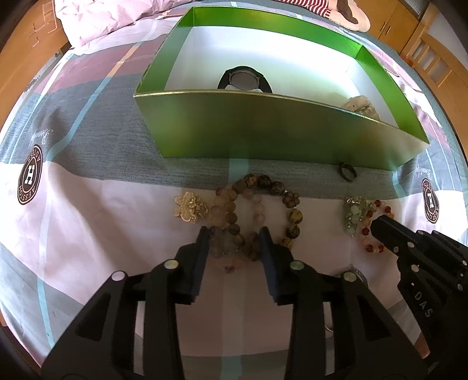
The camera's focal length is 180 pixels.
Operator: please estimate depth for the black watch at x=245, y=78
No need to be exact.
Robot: Looks like 16 centimetres.
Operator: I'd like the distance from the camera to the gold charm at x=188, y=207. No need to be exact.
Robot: 13 centimetres.
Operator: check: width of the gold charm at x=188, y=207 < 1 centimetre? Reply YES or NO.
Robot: NO
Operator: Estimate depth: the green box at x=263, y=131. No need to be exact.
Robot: Maybe 11 centimetres.
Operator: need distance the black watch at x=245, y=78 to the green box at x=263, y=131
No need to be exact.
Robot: It's about 9 centimetres.
